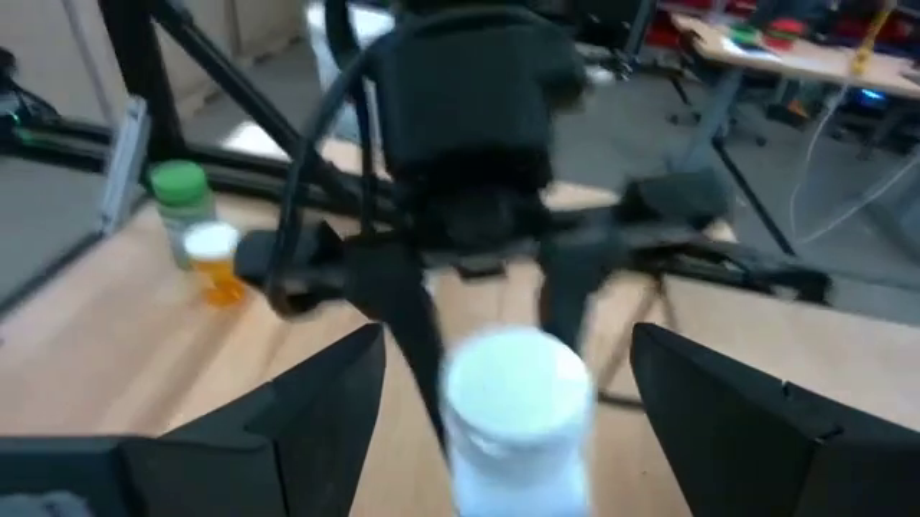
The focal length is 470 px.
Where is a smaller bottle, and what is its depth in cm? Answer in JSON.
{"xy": [212, 237], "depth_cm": 40.7}
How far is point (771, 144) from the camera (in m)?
3.138
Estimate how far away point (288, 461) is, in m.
0.060
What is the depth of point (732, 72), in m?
2.246
